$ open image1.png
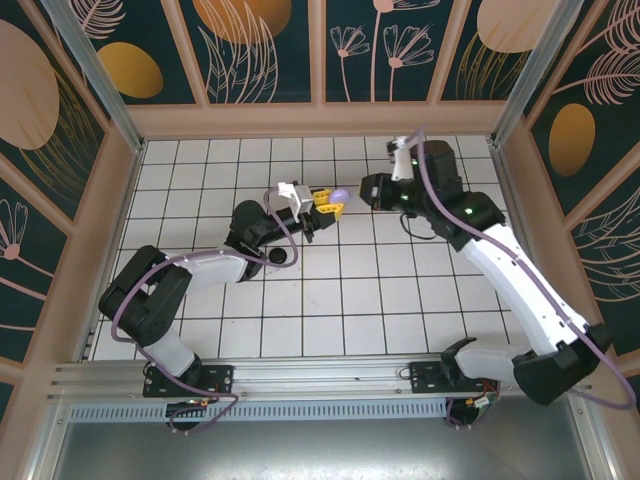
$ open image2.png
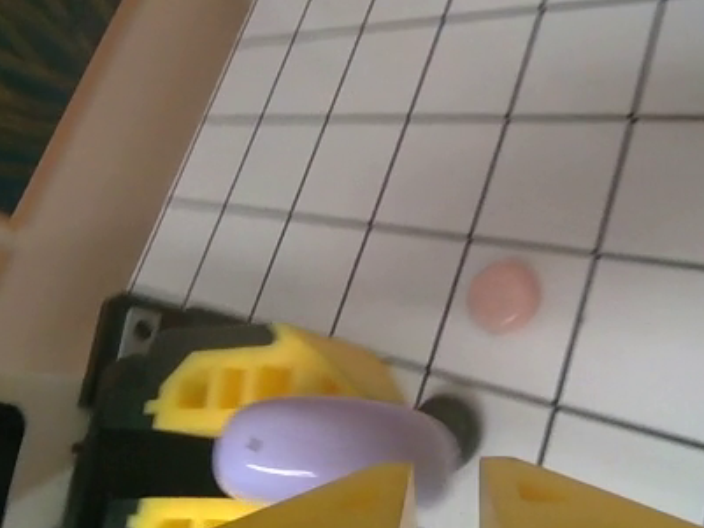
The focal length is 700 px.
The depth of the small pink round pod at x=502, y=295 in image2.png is 46.1 centimetres.
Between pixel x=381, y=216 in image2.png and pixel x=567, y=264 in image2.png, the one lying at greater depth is pixel x=381, y=216 in image2.png.
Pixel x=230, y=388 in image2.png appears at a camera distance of 17.5 centimetres.
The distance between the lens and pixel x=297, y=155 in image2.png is 66.5 centimetres.
